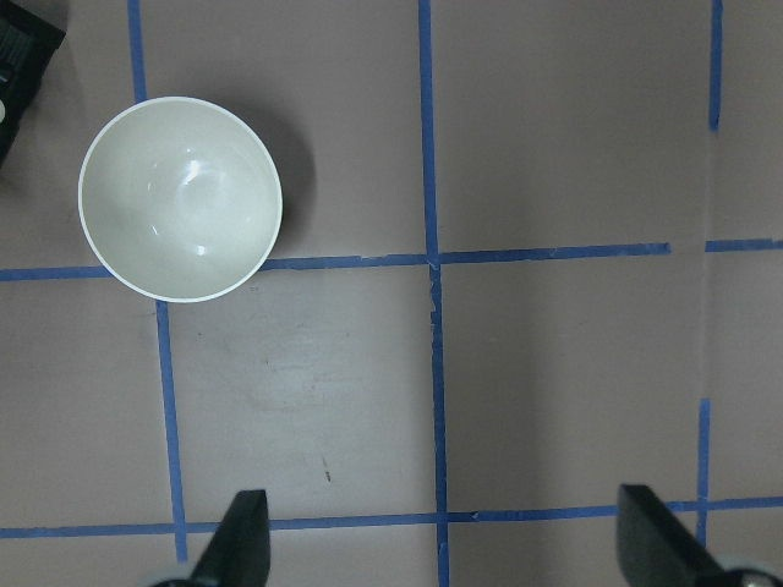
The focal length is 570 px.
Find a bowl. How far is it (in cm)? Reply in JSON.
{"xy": [180, 198], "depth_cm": 49.1}
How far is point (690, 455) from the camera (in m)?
0.54
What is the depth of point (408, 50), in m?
0.47
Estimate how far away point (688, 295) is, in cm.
50.9
